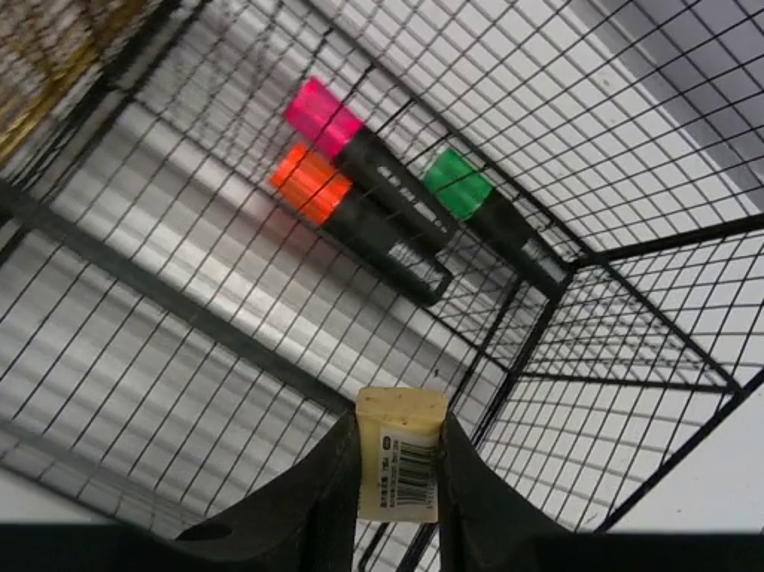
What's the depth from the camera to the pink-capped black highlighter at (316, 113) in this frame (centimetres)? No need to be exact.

Looks like 28 centimetres.

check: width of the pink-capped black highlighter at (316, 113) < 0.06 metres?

yes

